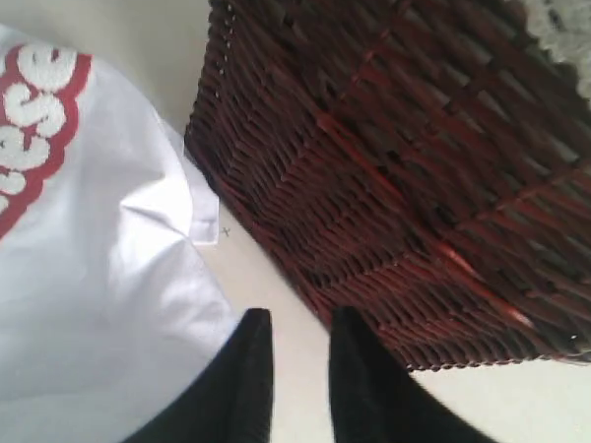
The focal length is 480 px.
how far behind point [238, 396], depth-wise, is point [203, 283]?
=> 0.265 m
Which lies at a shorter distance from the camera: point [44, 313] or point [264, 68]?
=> Point [264, 68]
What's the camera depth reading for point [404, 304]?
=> 0.316 m
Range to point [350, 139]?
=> 0.244 m
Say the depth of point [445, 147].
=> 0.205 m
